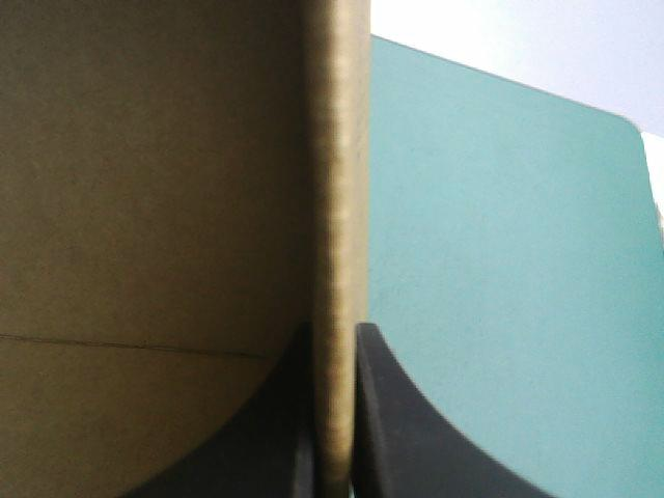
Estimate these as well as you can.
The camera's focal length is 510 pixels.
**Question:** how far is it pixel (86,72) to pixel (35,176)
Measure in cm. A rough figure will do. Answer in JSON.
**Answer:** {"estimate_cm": 4}

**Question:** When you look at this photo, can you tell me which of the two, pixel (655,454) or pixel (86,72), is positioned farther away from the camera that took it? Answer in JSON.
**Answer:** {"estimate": "pixel (655,454)"}

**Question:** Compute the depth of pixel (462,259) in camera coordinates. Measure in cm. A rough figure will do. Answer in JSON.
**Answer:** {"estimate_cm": 50}

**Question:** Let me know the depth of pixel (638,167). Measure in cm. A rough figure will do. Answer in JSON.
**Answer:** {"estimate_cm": 62}

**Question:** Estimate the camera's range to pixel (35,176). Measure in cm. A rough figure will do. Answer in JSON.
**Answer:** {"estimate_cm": 16}

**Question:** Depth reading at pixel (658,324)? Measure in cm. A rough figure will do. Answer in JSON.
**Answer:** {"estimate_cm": 53}

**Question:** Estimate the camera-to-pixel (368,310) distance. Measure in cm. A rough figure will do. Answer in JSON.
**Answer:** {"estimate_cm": 45}

